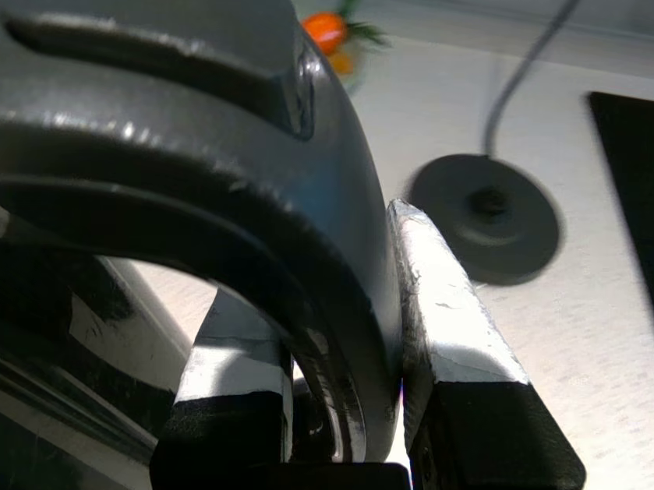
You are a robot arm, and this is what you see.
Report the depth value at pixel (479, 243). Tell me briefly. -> 46.6 centimetres from the camera.
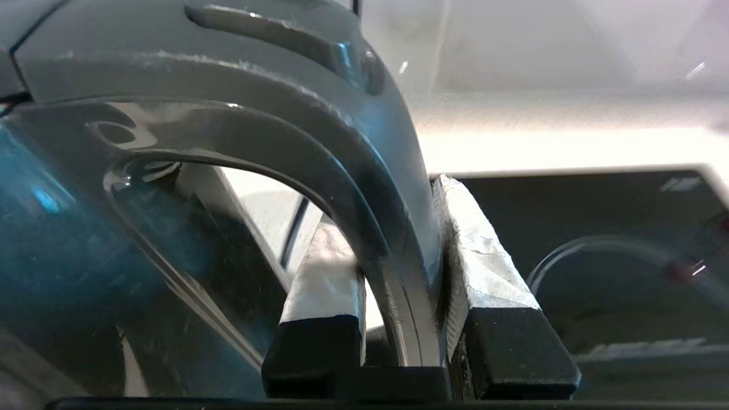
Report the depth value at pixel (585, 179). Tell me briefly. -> 39.0 centimetres from the camera.
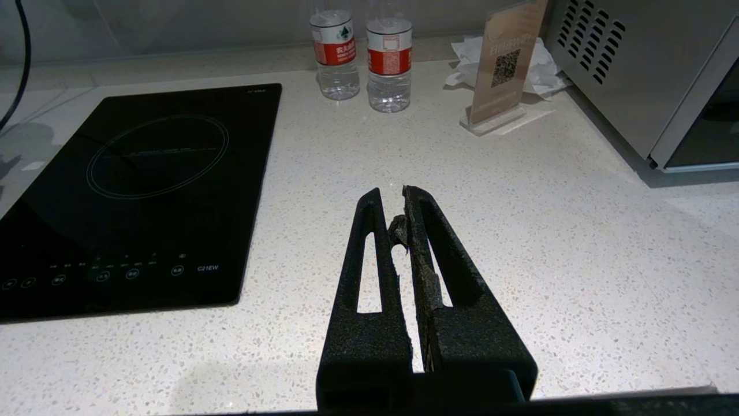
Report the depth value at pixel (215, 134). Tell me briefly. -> 53.0 centimetres from the camera.
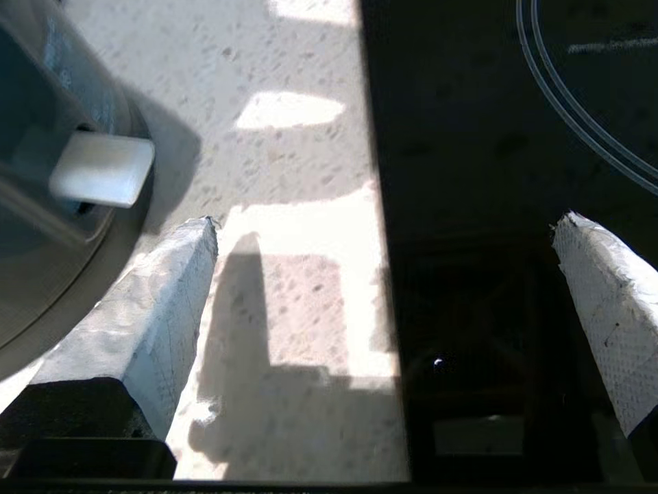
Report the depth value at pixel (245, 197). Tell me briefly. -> 16.4 centimetres from the camera.
